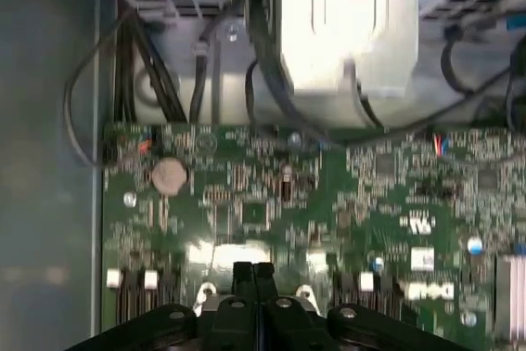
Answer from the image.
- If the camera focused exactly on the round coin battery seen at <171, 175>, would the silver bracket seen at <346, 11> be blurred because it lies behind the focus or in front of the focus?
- in front of the focus
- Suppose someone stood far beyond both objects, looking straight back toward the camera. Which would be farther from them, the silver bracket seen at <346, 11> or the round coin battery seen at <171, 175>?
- the silver bracket
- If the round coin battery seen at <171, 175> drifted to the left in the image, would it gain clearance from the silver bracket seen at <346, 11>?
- yes
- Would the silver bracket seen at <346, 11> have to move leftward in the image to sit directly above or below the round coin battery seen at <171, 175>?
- yes
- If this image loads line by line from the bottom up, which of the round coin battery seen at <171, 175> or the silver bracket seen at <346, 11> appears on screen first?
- the round coin battery
